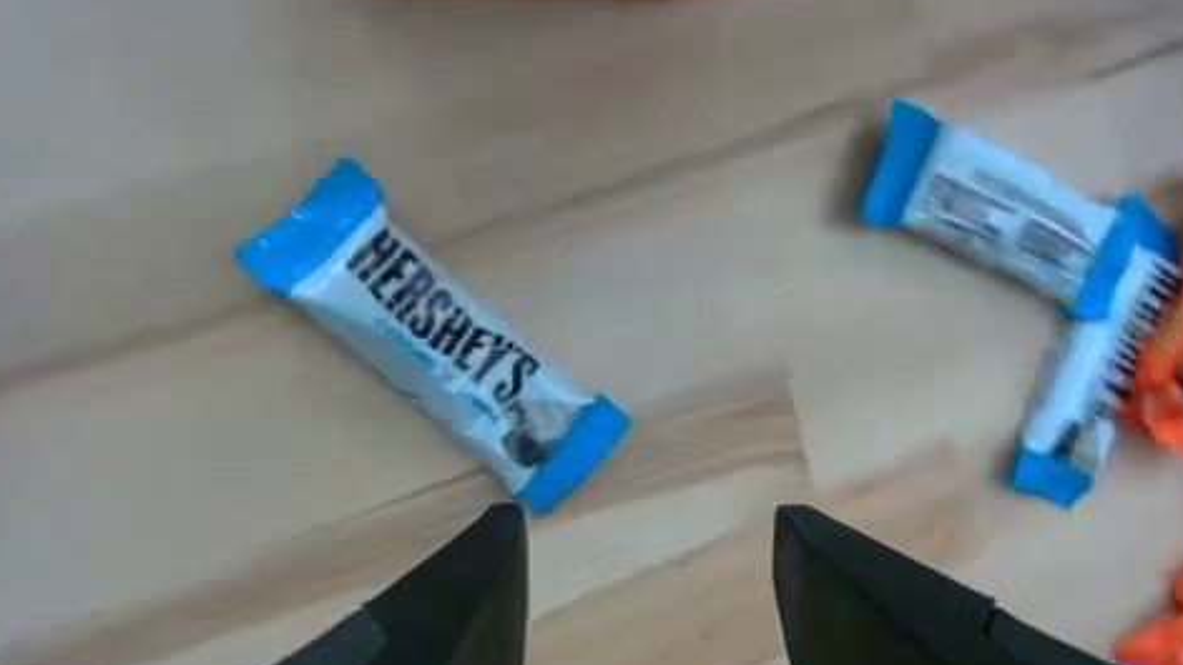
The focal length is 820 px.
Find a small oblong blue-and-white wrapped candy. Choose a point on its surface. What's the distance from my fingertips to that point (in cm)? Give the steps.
Where the fingertips would meet: pixel (655, 538), depth: about 11.0 cm
Small oblong blue-and-white wrapped candy: pixel (433, 335), depth: about 18.5 cm
Forward = object depth - fingertip depth = 18.5 - 11.0 = 7.5 cm
Right of the fingertips: about -4.3 cm
Down from the fingertips: about -3.3 cm
Total distance = sqrt(forward^2 + right^2 + down^2) = sqrt(7.5^2 + (-4.3)^2 + (-3.3)^2) = 9.3 cm
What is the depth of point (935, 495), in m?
0.246
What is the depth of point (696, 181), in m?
0.209
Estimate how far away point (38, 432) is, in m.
0.176
